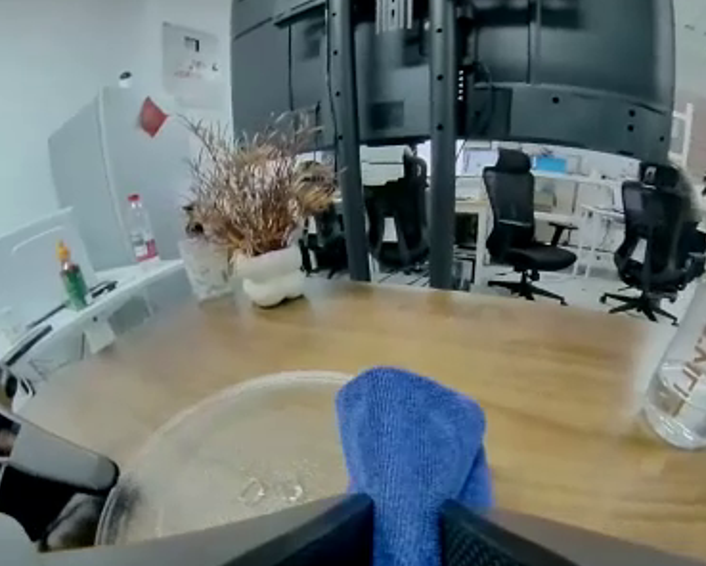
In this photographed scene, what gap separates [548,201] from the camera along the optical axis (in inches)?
104.14

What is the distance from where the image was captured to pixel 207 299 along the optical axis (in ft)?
1.77

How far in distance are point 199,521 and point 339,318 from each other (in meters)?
0.28

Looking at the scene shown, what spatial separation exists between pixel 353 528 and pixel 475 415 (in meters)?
0.07

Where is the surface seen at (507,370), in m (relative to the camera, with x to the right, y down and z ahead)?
(0.147, 0.079, 0.239)

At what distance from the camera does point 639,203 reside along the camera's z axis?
55.18 inches

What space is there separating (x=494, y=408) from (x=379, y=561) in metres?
0.16

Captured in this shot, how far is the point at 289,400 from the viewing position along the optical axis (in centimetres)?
23.9

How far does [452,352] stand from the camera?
11.02 inches

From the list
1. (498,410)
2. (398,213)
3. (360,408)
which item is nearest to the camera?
(360,408)

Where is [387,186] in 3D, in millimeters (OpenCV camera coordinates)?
(199, -604, 1821)

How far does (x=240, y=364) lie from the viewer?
318 mm

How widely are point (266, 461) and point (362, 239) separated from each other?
0.57 m

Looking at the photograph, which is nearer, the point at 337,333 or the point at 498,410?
the point at 498,410

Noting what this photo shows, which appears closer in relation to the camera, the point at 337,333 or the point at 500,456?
the point at 500,456

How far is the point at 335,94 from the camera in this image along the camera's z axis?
1.955 feet

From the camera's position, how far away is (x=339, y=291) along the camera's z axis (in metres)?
0.49

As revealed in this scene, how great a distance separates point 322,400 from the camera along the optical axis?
23.2 cm

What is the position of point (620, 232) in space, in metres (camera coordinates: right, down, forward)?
(2.536, -0.667, 2.152)

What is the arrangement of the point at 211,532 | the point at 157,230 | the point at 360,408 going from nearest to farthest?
the point at 211,532, the point at 360,408, the point at 157,230

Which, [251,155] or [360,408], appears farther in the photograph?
[251,155]

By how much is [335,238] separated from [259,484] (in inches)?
99.28

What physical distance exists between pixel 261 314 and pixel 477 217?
2.28 meters
